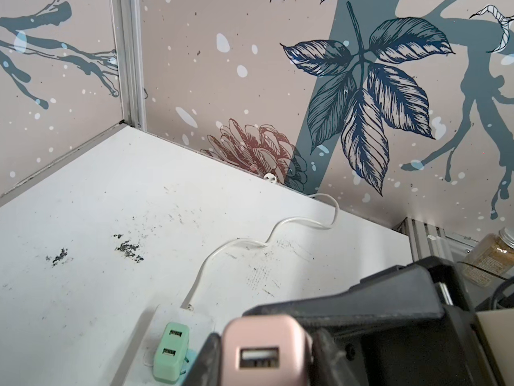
The distance from the camera to the pink plug at (268, 367) comes out to 79 mm.
The green plug at (171, 352) lies at a distance from the power strip at (130, 375) of about 61 mm.
The width across the green plug at (171, 352) works out to 30 mm.
The camera sees the power strip at (130, 375) at a depth of 296 mm.
